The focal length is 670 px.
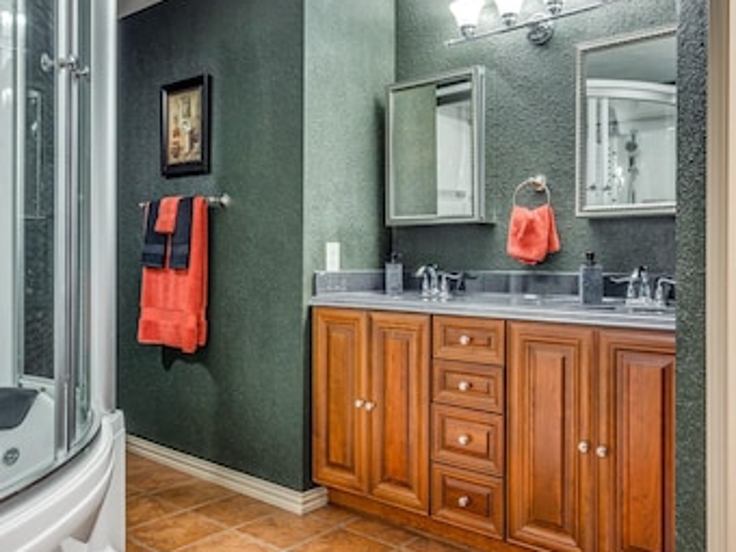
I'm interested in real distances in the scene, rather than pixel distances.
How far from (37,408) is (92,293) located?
0.39 metres

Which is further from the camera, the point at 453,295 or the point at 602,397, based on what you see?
the point at 453,295

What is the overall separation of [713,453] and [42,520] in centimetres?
137

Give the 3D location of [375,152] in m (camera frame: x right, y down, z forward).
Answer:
(0.04, -0.58, 3.13)

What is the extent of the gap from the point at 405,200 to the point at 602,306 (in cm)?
106

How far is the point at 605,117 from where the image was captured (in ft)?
8.21

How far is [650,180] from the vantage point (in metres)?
2.39

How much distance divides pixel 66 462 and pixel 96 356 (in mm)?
435

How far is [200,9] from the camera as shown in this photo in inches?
128

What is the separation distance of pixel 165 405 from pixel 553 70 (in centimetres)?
247

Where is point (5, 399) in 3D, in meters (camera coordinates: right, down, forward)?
(-1.04, 0.35, 1.94)

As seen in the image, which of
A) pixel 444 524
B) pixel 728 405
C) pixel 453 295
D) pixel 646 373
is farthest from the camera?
pixel 453 295

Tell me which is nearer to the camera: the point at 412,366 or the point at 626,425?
the point at 626,425

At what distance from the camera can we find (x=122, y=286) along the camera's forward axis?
12.3ft

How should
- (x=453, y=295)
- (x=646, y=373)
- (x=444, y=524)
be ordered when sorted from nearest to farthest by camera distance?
(x=646, y=373) < (x=444, y=524) < (x=453, y=295)

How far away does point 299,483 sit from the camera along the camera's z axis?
2.80 m

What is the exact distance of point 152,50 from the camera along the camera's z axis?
139 inches

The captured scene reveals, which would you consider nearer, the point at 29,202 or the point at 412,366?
the point at 29,202

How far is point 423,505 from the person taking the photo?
8.04ft

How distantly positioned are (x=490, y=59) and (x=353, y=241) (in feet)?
3.24

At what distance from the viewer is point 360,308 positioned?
2619mm

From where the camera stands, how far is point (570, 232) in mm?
2608

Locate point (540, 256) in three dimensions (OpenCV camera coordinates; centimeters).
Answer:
(68, -8, 262)
